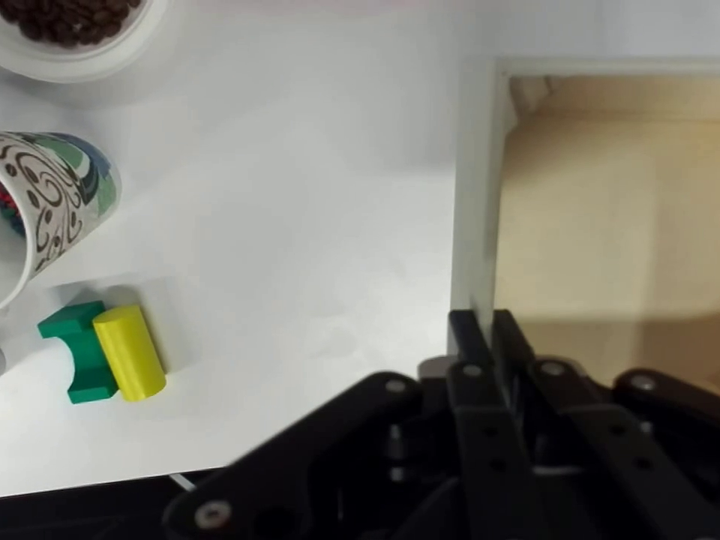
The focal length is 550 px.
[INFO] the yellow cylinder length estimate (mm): 64
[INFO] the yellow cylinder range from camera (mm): 361
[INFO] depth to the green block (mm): 355
